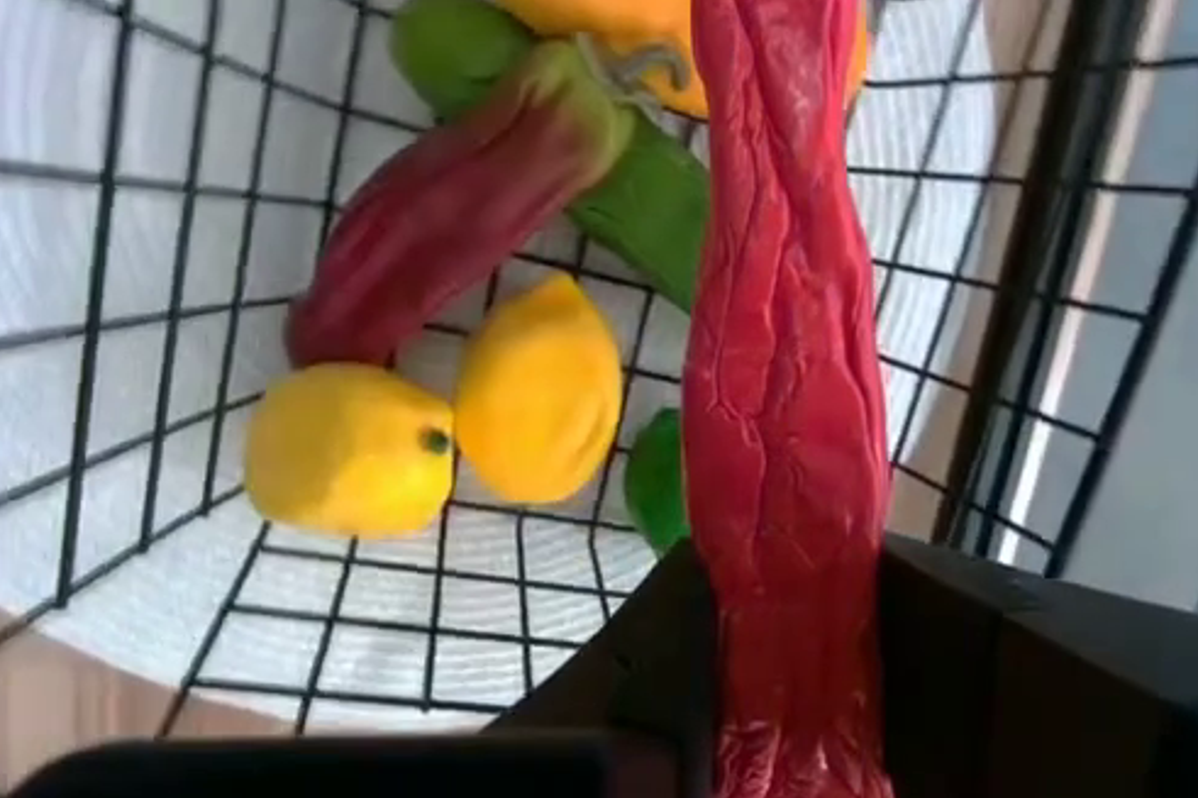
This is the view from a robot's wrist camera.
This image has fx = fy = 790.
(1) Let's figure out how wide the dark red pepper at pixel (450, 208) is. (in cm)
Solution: Approximately 3.8 cm.
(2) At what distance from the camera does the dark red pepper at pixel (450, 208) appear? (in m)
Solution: Approximately 0.196 m.
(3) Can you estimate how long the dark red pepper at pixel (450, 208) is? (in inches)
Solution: Approximately 4.4 in.
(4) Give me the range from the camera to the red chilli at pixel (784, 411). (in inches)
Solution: Approximately 3.4 in.
